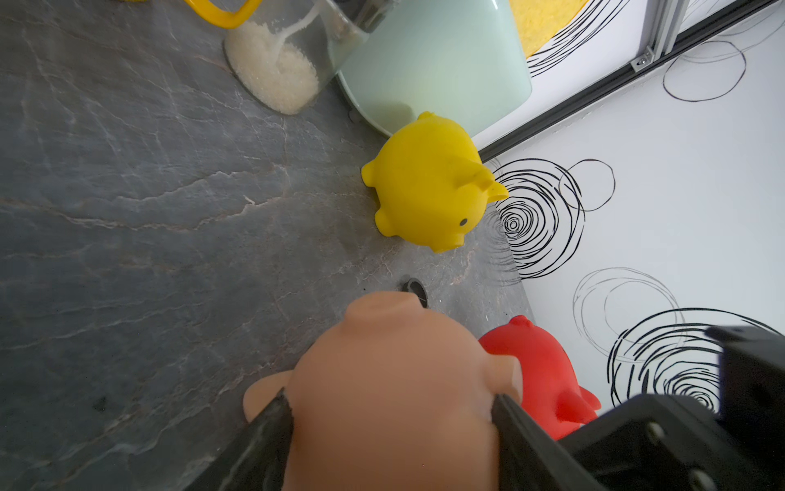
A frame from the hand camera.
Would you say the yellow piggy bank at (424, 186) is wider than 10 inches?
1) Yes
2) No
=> 2) No
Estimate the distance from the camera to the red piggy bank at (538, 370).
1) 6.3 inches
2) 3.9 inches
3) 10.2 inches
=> 3) 10.2 inches
